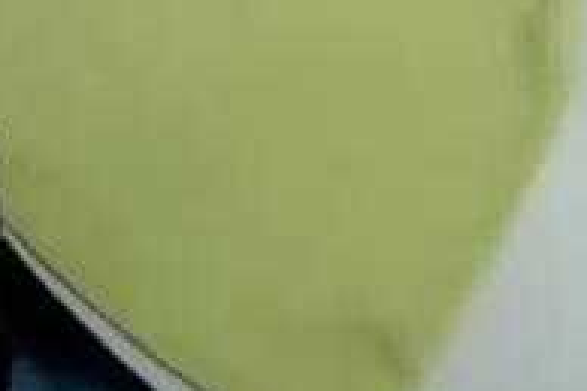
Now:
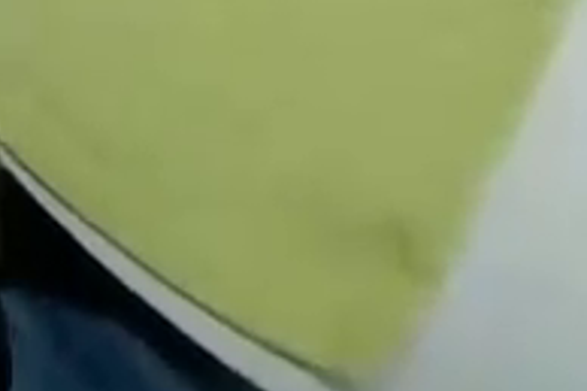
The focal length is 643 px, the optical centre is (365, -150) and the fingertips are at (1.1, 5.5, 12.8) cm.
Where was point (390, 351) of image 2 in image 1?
out of view
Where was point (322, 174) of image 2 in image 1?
[314, 281]
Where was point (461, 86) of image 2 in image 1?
[448, 209]
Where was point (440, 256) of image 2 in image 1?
[424, 359]
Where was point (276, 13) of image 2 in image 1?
[275, 129]
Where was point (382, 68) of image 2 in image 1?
[374, 188]
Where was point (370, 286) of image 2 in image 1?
[355, 381]
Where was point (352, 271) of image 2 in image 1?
[337, 367]
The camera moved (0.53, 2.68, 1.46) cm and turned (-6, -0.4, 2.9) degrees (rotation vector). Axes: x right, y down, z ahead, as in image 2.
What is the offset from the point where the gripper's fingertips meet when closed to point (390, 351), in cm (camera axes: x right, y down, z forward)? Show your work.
Same point in image 1: out of view, so can't triangulate
Depth ≈ 14.4 cm
Right of the camera ≈ 0.7 cm
Down from the camera ≈ 14.4 cm
Offset = (right, down, depth) - fingertips = (0.7, 14.4, 14.4) - (1.1, 5.5, 12.8) = (-0.4, 8.9, 1.6) cm
If I closed now, would that point be between the fingertips? no
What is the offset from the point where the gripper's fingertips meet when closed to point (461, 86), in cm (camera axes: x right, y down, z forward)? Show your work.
Same point in image 1: (448, 209)
Lens distortion: too large to triangulate
Depth ≈ 20.1 cm
Right of the camera ≈ 3.2 cm
Down from the camera ≈ 7.8 cm
Offset = (right, down, depth) - fingertips = (3.2, 7.8, 20.1) - (1.1, 5.5, 12.8) = (2.1, 2.3, 7.3) cm
If I closed now, would that point be between the fingertips? no
